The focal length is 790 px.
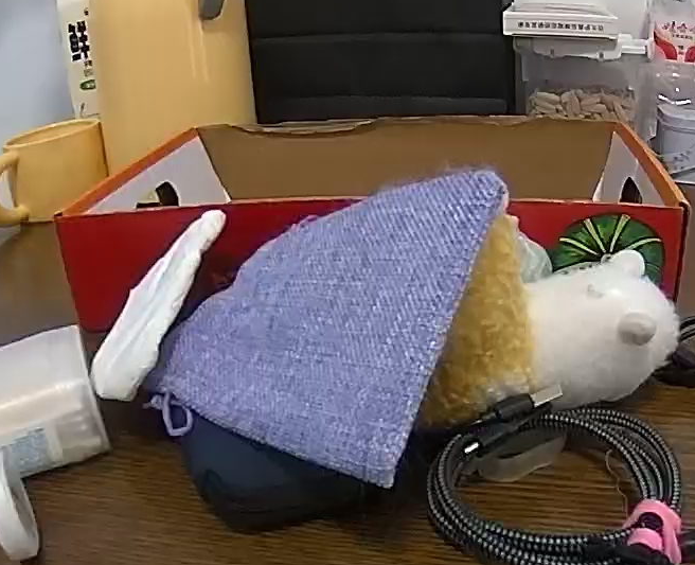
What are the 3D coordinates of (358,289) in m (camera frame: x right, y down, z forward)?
(0.004, 0.002, 0.253)

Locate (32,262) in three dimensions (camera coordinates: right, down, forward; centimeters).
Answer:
(-24.7, -2.5, 59.0)

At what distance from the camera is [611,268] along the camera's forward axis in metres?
0.30

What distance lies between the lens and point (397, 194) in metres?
0.26

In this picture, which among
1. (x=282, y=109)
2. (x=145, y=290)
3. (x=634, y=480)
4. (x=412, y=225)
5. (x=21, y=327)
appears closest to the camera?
(x=412, y=225)

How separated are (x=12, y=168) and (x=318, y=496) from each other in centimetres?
54.0

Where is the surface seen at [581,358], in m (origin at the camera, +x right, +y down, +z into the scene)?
(0.087, 0.027, 0.287)

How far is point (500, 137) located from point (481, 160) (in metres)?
0.02

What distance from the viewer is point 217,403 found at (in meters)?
0.28

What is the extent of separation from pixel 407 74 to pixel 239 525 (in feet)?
1.83

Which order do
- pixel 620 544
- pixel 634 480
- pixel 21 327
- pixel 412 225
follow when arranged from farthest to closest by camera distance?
pixel 21 327
pixel 634 480
pixel 412 225
pixel 620 544

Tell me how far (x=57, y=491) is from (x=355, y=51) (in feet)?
1.81

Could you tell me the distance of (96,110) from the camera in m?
0.76

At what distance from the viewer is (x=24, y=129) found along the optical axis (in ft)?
3.29

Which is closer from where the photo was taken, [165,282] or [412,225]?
[412,225]

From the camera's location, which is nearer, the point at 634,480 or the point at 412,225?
the point at 412,225

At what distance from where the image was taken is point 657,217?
35.8cm

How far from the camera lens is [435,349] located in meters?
0.22

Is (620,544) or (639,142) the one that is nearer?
(620,544)

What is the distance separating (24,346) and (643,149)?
37.2 centimetres

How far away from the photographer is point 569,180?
58.4 centimetres

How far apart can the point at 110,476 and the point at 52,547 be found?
4.5 cm

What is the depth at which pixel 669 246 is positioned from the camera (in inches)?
14.31
